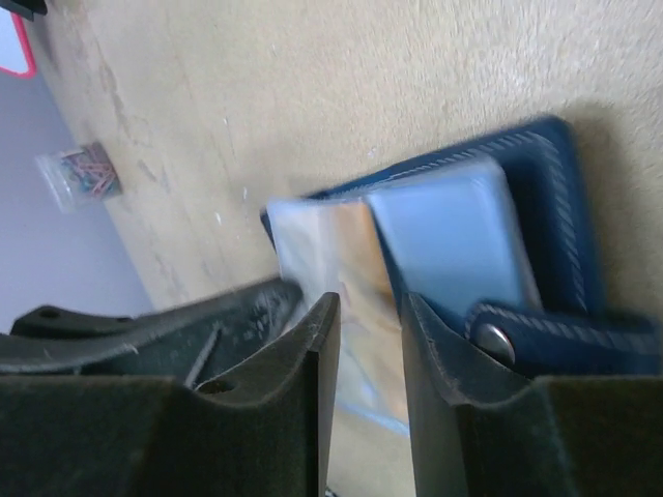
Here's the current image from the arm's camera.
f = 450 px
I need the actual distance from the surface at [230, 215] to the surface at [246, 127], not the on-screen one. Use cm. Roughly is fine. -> 7
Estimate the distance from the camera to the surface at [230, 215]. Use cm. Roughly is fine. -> 26
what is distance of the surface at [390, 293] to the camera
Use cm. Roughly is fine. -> 14
